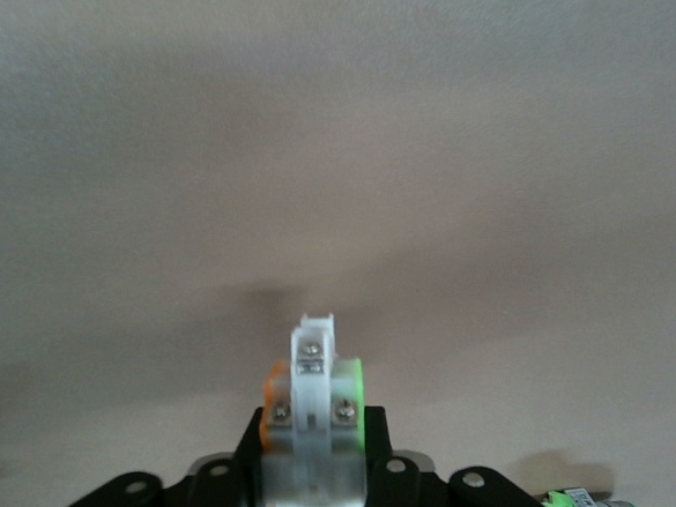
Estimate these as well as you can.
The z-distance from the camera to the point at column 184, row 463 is 22 centimetres.
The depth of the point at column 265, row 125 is 15 centimetres.
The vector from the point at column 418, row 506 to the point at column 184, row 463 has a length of 16 centimetres.
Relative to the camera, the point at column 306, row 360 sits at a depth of 12 centimetres.
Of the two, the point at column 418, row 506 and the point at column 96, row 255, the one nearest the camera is the point at column 418, row 506.
